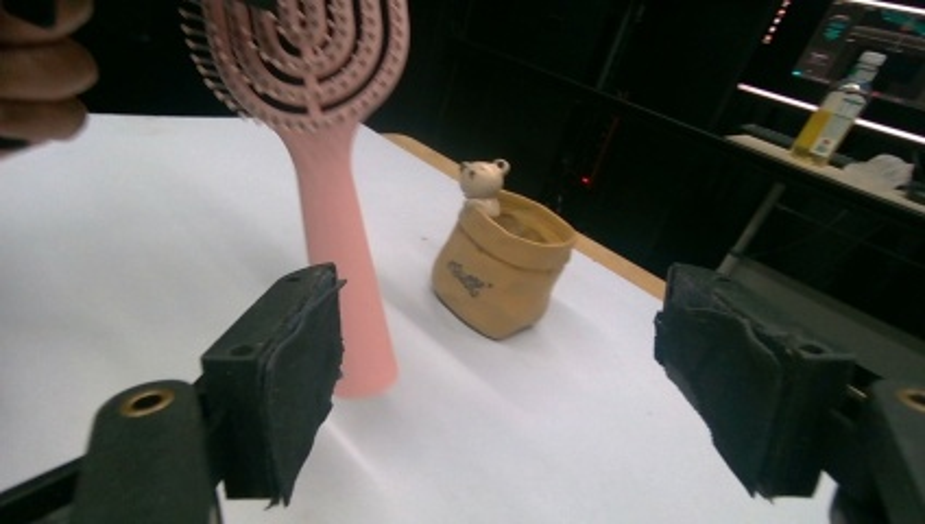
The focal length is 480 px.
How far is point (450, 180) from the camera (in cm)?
57.3
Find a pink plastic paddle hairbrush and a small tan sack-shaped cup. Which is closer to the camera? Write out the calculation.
Pink plastic paddle hairbrush: at (299, 62), depth ≈ 16.7 cm
Small tan sack-shaped cup: at (505, 254), depth ≈ 28.7 cm
Compare the depths: 16.7 < 28.7
Answer: pink plastic paddle hairbrush
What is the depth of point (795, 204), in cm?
144.2
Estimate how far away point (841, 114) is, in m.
1.06
